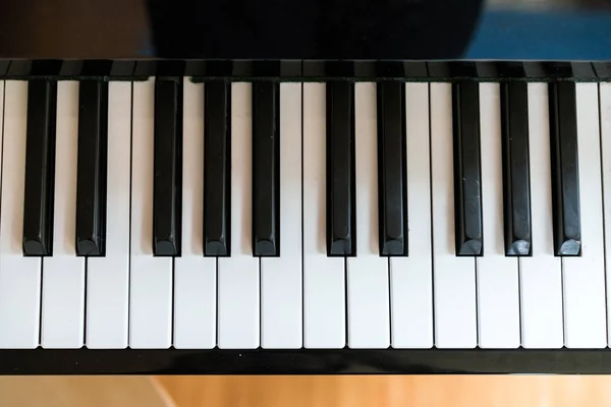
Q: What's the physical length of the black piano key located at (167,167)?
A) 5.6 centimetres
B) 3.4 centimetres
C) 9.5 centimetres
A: C
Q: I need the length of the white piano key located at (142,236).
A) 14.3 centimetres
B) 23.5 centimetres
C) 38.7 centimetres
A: A
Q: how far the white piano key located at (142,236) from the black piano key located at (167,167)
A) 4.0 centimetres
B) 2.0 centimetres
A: A
